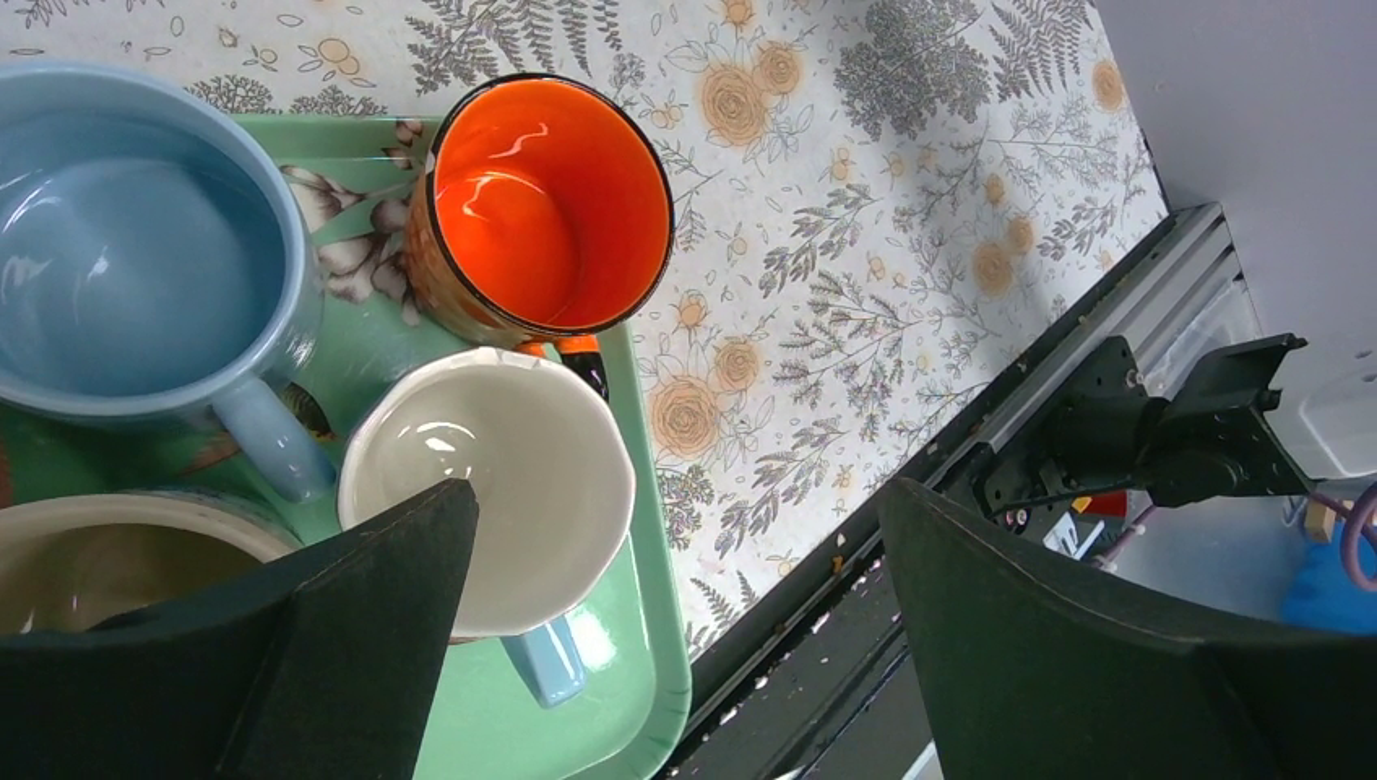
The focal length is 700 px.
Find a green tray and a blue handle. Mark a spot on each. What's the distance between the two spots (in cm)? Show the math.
Green tray: pixel (604, 735), depth ≈ 32.9 cm
Blue handle: pixel (289, 459), depth ≈ 20.3 cm
Difference across the image ≈ 16.1 cm
Depth difference = 32.9 - 20.3 = 12.6 cm
Distance = sqrt(difference across the image^2 + depth difference^2) = sqrt(16.1^2 + 12.6^2) = 20.4 cm
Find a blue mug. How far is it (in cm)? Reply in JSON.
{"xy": [159, 283], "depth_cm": 24.7}
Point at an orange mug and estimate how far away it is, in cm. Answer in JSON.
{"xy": [543, 203], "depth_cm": 31.6}
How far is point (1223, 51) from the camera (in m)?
0.565
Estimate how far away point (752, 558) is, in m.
0.377
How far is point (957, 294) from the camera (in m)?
0.460
